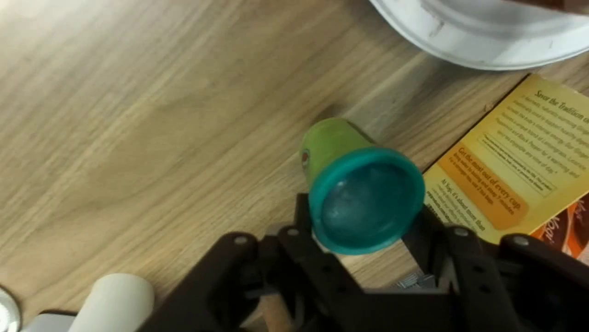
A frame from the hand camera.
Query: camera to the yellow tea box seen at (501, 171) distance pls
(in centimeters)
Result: 18.9 centimeters
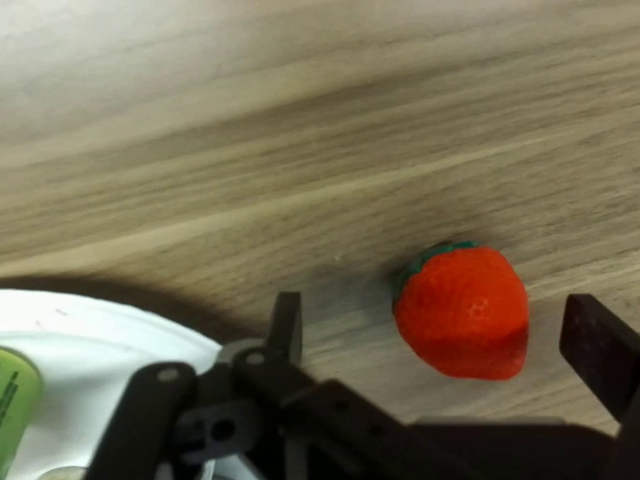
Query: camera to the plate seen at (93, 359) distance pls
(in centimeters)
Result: 19.6 centimeters
